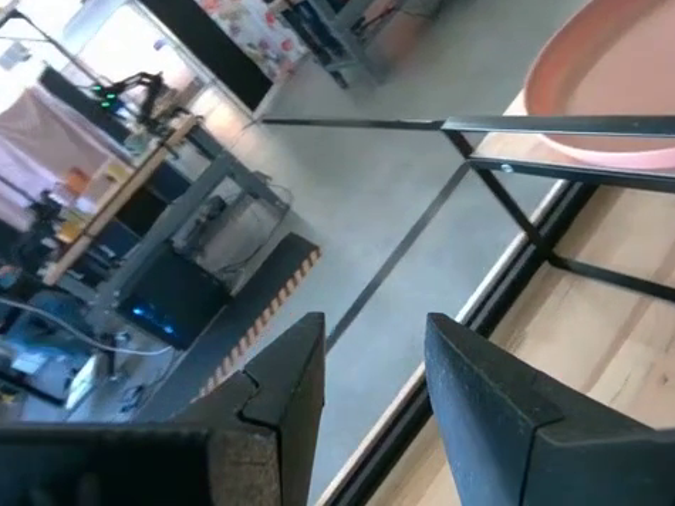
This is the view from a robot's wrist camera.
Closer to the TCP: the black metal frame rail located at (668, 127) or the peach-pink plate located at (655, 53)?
black metal frame rail

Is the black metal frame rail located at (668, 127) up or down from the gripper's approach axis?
up

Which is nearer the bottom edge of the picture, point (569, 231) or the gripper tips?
the gripper tips

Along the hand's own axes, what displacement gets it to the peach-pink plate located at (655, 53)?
right: 17.5 cm / up: 7.5 cm / forward: 19.5 cm

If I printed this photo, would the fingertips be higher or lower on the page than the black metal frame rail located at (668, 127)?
lower

